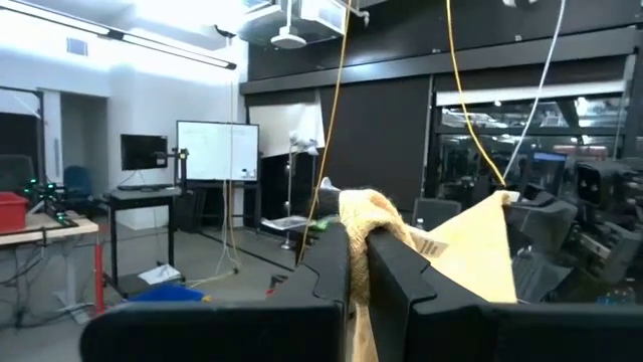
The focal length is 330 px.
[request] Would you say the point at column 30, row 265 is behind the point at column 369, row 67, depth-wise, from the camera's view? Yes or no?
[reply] no
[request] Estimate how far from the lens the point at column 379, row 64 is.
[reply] around 3.37 meters
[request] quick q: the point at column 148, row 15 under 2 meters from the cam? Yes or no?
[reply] no
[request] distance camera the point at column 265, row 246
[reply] around 4.20 meters
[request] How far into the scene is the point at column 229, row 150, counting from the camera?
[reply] around 3.90 meters
